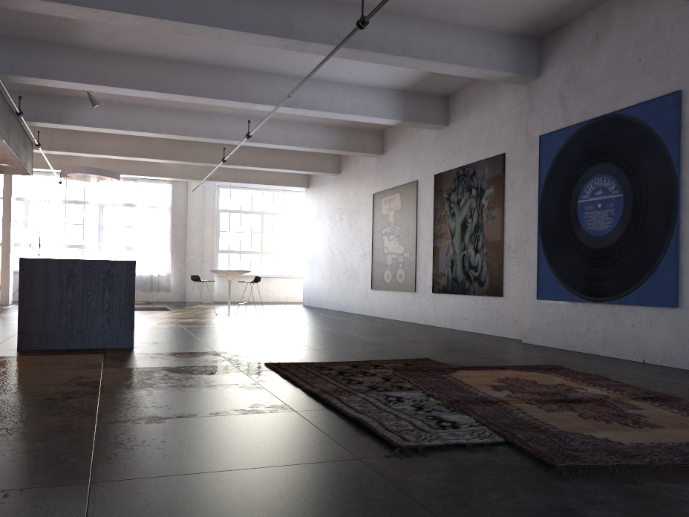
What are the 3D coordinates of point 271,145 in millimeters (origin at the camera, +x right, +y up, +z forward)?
(-1468, 2276, 13361)

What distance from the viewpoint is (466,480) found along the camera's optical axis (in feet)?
8.52

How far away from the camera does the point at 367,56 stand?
793cm

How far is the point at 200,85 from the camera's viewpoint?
9952mm

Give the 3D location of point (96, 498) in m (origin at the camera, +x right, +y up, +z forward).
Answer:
(-0.88, -0.86, 2.38)

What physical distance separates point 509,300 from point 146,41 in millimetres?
6177

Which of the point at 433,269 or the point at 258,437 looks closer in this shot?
the point at 258,437

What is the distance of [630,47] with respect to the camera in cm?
695

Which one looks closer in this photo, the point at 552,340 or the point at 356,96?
the point at 552,340

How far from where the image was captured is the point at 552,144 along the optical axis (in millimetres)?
8172

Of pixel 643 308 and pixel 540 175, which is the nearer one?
pixel 643 308

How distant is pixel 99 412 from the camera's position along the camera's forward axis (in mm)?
3860

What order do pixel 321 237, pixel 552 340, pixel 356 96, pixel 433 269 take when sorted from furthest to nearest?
pixel 321 237 > pixel 433 269 > pixel 356 96 > pixel 552 340

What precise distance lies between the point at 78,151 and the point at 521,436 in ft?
45.3

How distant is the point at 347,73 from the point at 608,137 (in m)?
4.43

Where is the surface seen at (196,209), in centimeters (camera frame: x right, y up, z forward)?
(-466, 153, 2100)

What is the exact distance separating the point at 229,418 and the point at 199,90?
7241 millimetres

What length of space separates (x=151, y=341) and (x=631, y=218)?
18.7 ft

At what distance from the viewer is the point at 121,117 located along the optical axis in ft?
40.6

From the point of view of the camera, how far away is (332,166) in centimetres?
1673

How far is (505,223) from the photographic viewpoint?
951 centimetres

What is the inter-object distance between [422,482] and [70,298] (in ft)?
18.4

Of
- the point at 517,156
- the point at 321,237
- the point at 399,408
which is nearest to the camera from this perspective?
the point at 399,408
